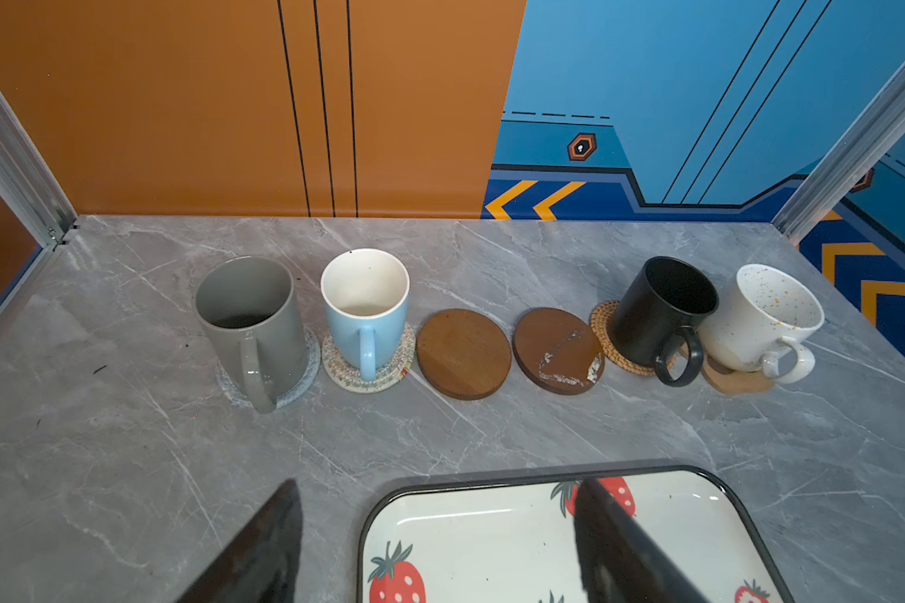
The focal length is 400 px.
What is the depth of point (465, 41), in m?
0.48
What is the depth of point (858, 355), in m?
0.54
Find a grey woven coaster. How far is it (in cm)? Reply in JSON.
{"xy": [314, 363], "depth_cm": 42.9}
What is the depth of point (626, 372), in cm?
47.5
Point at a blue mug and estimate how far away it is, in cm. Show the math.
Position in the image: (366, 281)
Edge pixels: (357, 249), (383, 364)
Span in the image = √((383 − 357)² + (364 − 249)²) = 118 px
Real span ≈ 11.3 cm
Depth = focal length × real span ÷ span in the image = 400 × 11.3 ÷ 118 = 38.3 cm
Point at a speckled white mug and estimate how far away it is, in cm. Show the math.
Position in the image: (783, 301)
Edge pixels: (740, 370), (799, 282)
Span in the image = √((799 − 740)² + (370 − 282)²) = 106 px
Real span ≈ 11.8 cm
Depth = focal length × real span ÷ span in the image = 400 × 11.8 ÷ 106 = 44.5 cm
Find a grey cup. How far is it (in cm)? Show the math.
Position in the image: (247, 311)
Edge pixels: (226, 262), (291, 387)
Span in the image = √((291 − 226)² + (387 − 262)²) = 141 px
Real span ≈ 12.9 cm
Depth = focal length × real span ÷ span in the image = 400 × 12.9 ÷ 141 = 36.6 cm
